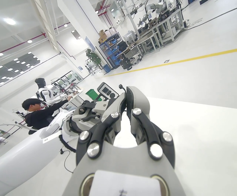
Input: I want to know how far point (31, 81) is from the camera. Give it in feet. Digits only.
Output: 15.2
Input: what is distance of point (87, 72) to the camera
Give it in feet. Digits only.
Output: 19.8
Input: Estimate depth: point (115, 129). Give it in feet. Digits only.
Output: 0.3
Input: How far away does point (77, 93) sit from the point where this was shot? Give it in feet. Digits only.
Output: 8.1
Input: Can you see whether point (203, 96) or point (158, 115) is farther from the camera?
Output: point (203, 96)
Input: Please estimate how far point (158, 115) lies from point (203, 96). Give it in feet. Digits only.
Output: 3.6
